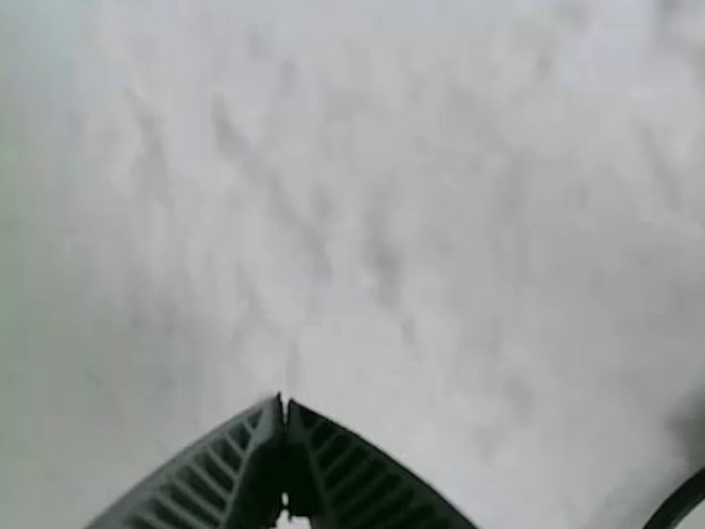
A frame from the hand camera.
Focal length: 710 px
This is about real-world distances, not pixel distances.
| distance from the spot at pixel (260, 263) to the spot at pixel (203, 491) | 9.6 centimeters |
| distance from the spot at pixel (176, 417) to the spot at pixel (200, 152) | 7.2 centimeters |
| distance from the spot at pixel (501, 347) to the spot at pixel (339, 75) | 8.3 centimeters |
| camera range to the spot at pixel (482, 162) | 18.5 centimeters |
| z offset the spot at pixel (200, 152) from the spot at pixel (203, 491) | 9.5 centimeters |
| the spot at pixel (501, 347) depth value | 18.0 centimeters |
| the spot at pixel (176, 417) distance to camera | 19.2 centimeters |
